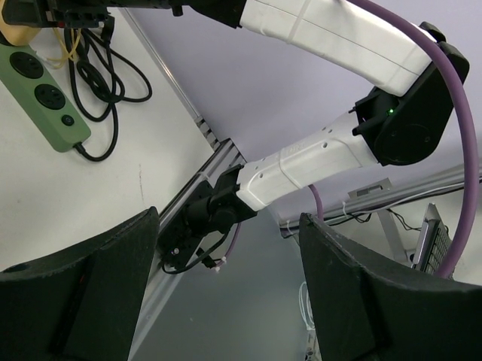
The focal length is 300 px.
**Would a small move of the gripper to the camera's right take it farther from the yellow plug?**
yes

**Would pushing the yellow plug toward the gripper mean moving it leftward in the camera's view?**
no

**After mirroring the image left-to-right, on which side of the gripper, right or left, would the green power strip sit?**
right

